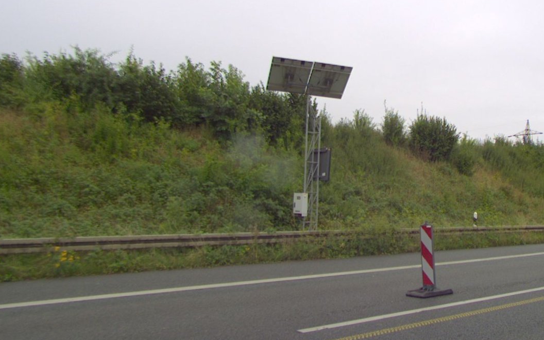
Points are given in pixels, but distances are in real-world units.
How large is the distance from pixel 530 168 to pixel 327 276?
3273cm

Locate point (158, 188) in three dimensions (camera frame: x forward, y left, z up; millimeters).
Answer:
(17769, 3678, -619)

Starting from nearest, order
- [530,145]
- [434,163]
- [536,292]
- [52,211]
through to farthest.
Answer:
[536,292] → [52,211] → [434,163] → [530,145]

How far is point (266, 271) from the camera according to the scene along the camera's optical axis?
37.7 feet

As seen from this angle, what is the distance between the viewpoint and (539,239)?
20.7m

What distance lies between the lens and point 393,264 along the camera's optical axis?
1288 centimetres

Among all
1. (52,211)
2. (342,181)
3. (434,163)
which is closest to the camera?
(52,211)

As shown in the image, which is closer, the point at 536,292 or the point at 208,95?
the point at 536,292

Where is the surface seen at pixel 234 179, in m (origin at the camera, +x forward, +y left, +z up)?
(19.93, 1.35, -0.36)

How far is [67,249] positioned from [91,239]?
51 centimetres

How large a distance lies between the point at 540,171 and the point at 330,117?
21.3 m

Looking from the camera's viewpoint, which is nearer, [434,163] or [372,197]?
[372,197]

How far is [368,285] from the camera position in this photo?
9.45m

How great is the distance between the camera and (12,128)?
18441mm

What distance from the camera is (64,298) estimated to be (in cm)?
845

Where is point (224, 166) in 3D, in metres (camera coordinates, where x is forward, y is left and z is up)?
(20.56, 1.79, 0.12)

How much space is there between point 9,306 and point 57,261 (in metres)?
3.12

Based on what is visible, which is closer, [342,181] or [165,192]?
[165,192]

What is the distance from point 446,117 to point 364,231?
69.2 ft

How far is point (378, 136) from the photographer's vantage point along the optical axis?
3101 centimetres

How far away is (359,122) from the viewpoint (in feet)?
105

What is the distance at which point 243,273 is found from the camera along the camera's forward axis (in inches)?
445

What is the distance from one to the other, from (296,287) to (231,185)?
424 inches
